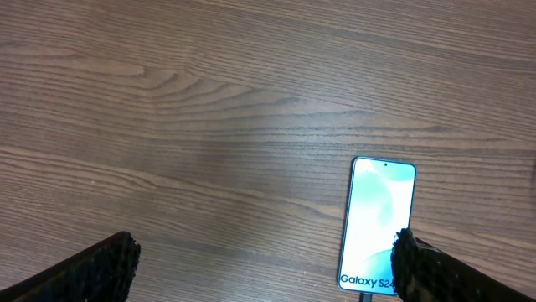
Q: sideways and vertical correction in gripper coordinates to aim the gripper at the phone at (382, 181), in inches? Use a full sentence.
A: The in-plane displacement from the gripper axis to the phone at (382, 181) amounts to 5.3 in right and 3.9 in down.
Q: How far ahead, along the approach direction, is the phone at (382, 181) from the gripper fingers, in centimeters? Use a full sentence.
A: To be level with the phone at (382, 181), the gripper must still advance 20.1 cm.
